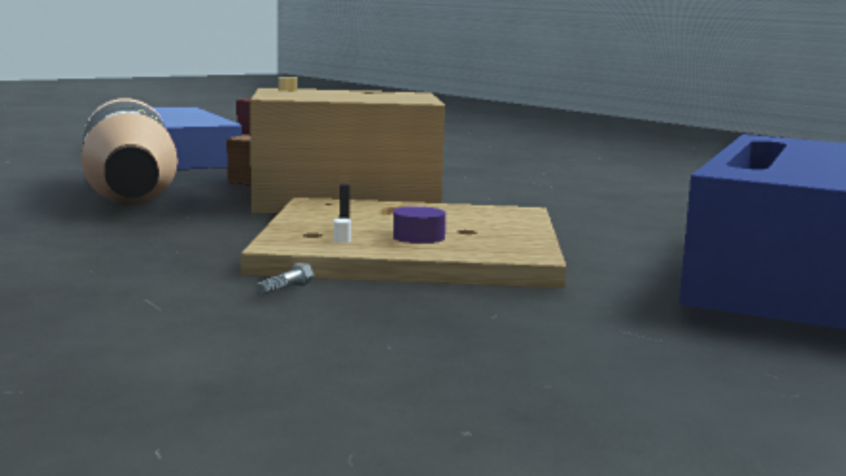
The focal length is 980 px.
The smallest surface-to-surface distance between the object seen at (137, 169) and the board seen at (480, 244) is 75 mm.
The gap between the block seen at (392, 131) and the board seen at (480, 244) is 5 mm.
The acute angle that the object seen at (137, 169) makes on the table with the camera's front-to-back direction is 18 deg.
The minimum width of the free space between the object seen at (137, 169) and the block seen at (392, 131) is 47 mm.
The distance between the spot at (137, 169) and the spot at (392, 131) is 152 mm.
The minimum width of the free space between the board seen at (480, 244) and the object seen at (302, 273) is 6 mm.
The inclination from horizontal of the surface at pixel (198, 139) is 90 deg.
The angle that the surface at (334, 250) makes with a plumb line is 86 deg.
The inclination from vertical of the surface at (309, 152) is 0 deg.
